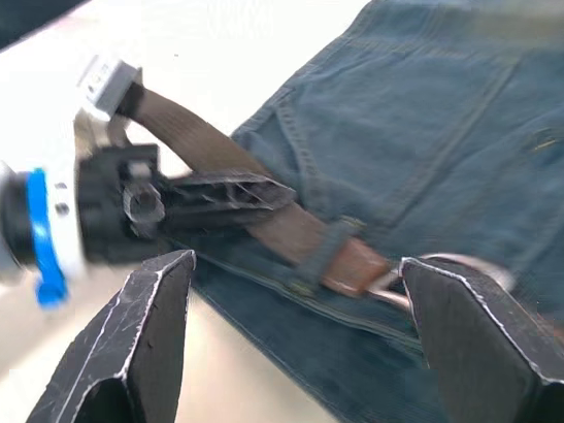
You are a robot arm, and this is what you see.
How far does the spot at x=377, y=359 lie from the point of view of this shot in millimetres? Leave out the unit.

165

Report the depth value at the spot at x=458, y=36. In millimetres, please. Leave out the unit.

315

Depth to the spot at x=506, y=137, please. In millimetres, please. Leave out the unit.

225

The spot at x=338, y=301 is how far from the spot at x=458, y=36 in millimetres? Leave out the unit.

245

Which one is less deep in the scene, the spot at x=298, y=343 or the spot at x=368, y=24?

spot at x=298, y=343

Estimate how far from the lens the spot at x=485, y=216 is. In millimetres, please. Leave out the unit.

201

